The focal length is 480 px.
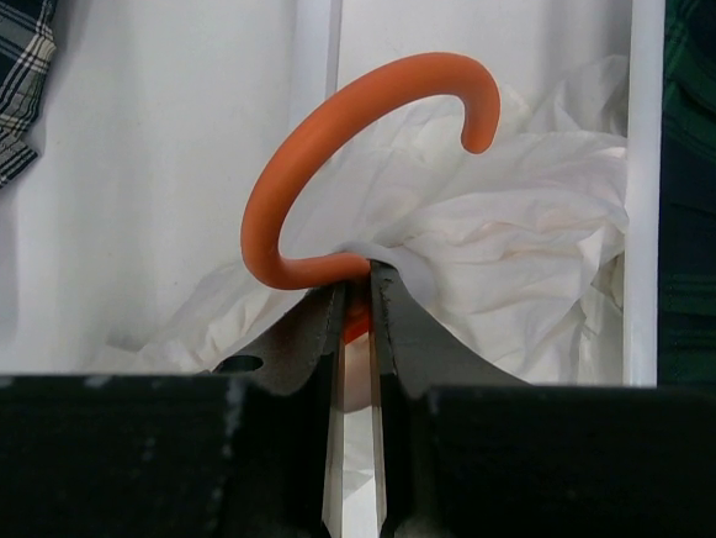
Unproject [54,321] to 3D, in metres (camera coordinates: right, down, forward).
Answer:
(-0.248, 0.043, 0.383)

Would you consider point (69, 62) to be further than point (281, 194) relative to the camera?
Yes

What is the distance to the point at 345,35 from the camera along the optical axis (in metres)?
0.354

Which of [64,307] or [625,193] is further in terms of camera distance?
[64,307]

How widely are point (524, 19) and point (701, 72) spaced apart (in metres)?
0.133

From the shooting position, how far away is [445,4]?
1.106ft

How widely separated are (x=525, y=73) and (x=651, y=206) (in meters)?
0.163

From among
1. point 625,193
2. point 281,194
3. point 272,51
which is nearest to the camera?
point 281,194

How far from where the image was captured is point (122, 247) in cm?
37.7

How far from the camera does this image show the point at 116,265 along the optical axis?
0.377 metres

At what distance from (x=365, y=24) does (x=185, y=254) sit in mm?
224

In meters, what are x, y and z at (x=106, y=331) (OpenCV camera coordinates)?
(-0.200, 0.049, 0.376)

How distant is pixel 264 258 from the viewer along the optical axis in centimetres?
10.8

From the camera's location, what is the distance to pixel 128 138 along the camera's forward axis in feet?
1.259

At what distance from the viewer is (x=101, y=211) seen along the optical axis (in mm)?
382

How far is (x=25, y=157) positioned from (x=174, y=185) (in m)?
0.133

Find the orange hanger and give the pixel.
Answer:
(329,144)

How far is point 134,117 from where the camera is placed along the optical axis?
0.384m
